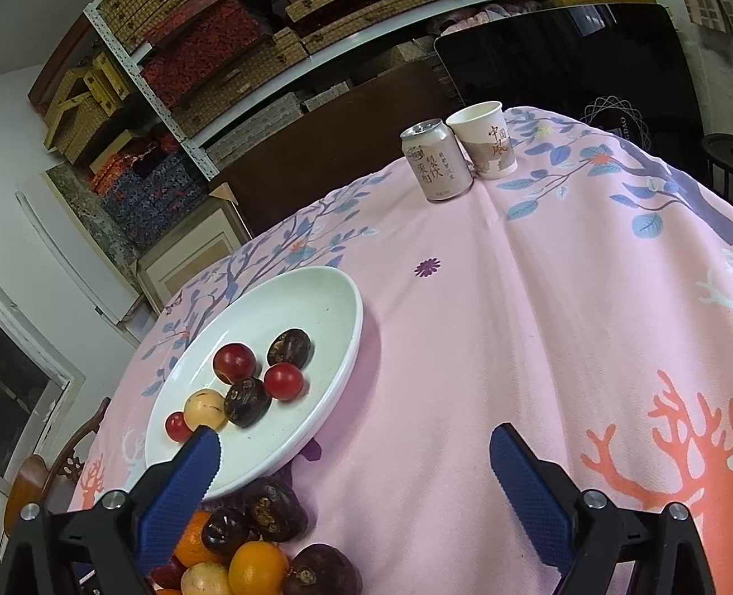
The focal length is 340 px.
Given 0.4 m, is the surface at (210, 396) nearer the camera than that? Answer yes or no.
Answer: Yes.
What's the distance to the surface at (115, 217) from the camera position? Roughly is fine.
Answer: About 1.31 m.
For this image, determine the depth of the surface at (514, 206). Roughly is fine.
Answer: About 0.32 m.
depth from camera for the surface at (140, 167)
Roughly is fine.
Answer: About 1.25 m.
